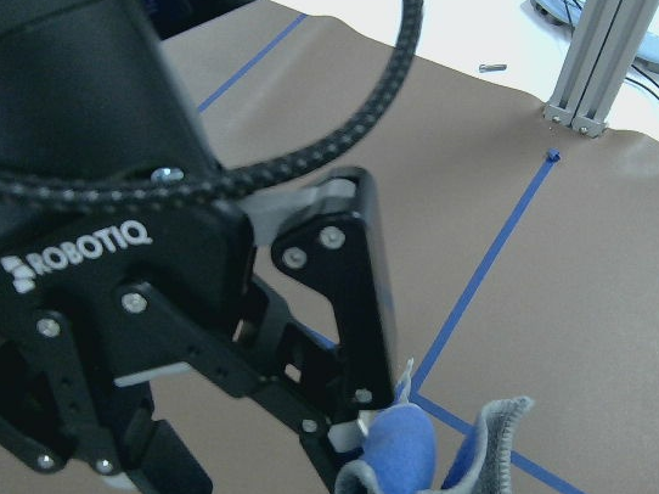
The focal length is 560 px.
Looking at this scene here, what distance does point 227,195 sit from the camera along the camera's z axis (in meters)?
0.132

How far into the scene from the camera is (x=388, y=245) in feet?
1.898

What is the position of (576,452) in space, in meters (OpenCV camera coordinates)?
(0.204, 0.169, 0.452)

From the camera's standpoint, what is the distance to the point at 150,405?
0.685 ft

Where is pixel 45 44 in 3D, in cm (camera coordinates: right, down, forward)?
(-6.0, -4.3, 12.2)

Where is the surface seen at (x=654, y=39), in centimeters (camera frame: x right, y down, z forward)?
(50.4, -32.1, 86.2)

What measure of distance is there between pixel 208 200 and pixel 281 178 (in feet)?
0.059

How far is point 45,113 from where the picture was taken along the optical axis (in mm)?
127

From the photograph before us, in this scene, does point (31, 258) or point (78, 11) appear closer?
point (78, 11)

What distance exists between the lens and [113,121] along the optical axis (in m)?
0.131

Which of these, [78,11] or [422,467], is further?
[422,467]

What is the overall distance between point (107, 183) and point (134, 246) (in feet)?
0.079

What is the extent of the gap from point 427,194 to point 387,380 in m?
0.456

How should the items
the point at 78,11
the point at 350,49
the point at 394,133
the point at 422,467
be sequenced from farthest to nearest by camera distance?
the point at 350,49, the point at 394,133, the point at 422,467, the point at 78,11

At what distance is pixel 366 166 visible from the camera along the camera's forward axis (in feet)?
2.096

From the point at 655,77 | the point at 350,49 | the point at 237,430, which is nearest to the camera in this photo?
the point at 237,430

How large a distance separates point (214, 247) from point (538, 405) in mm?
413

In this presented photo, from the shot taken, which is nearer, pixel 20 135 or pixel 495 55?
pixel 20 135

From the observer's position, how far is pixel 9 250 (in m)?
0.147

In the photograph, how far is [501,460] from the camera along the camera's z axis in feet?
0.571

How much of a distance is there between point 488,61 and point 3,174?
0.807 meters

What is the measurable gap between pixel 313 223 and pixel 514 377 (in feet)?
1.327

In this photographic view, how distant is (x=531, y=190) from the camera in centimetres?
60.6
